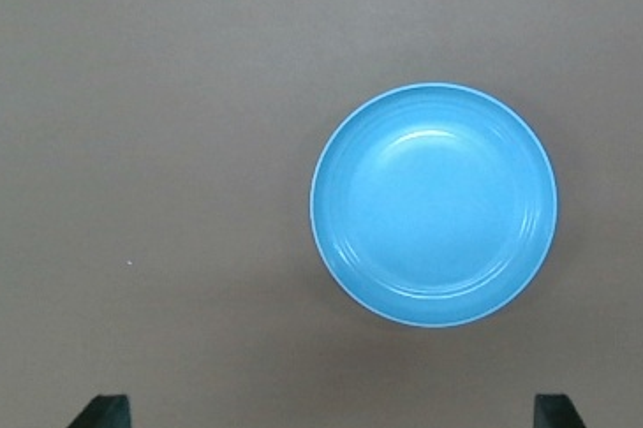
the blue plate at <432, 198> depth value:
56.4cm.
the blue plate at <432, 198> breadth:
19.8cm.
